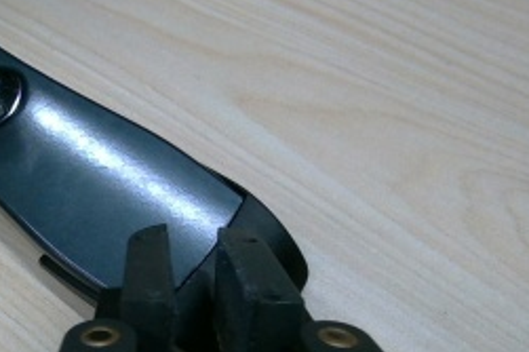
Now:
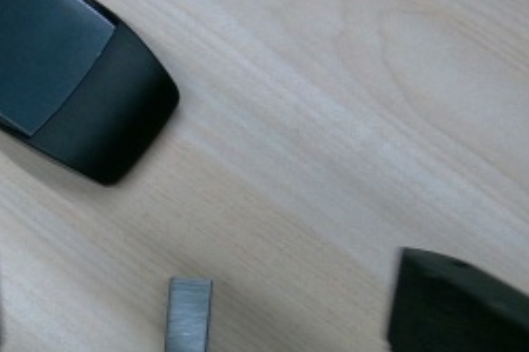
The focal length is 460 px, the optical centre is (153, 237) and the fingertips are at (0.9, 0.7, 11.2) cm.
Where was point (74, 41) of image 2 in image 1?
[197, 211]
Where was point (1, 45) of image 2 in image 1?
[108, 208]
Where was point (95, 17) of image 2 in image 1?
[220, 189]
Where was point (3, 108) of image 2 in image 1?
[103, 276]
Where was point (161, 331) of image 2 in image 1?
out of view
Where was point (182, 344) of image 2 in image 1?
out of view
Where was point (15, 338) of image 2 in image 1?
out of view
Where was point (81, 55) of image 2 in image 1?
[205, 226]
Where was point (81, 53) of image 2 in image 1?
[205, 224]
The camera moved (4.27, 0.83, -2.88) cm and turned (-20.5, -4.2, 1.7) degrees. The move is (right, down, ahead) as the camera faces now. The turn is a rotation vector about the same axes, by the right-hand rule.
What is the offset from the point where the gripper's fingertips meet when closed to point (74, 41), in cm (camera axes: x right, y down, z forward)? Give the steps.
Match in image 1: (197, 211)
Lens distortion: small
With the camera's turn undone = (197, 211) rotated by (20.5, 4.2, -1.7) degrees = (234, 31)
Shift in x = 234 - 74 = 160 px
Pixels from centre = 234 - 153 = 81 px
Depth = (focal length * move right - pixels from centre * move ahead) / shift = (460 * 4.27 - 81 * (-2.88)) / 160 = (1964.2 - (-233.28)) / 160 = 2197.48 / 160 = 13.7 cm
Right of the camera = (x - centre x) * depth / focal length = (74 - 153) * 13.7 / 460 = -2.4 cm
Down from the camera = (y - centre y) * depth / focal length = (41 - 237) * 13.7 / 460 = -5.8 cm
Offset = (right, down, depth) - fingertips = (-2.4, -5.8, 13.7) - (0.9, 0.7, 11.2) = (-3.3, -6.5, 2.5) cm
If I closed now, would that point be between the fingertips? no
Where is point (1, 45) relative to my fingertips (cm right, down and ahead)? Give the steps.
Match in image 1: (108, 208)
Lens distortion: small
With the camera's turn undone = (108, 208) rotated by (20.5, 4.2, -1.7) degrees = (136, 33)
Shift in x = 136 - 1 = 135 px
Pixels from centre = 136 - 153 = -17 px
Depth = (focal length * move right - pixels from centre * move ahead) / shift = (460 * 4.27 - (-17) * (-2.88)) / 135 = (1964.2 - 48.96) / 135 = 1915.24 / 135 = 14.2 cm
Right of the camera = (x - centre x) * depth / focal length = (1 - 153) * 14.2 / 460 = -4.7 cm
Down from the camera = (y - centre y) * depth / focal length = (45 - 237) * 14.2 / 460 = -5.9 cm
Offset = (right, down, depth) - fingertips = (-4.7, -5.9, 14.2) - (0.9, 0.7, 11.2) = (-5.6, -6.6, 3.0) cm
If I closed now, would that point be between the fingertips? no
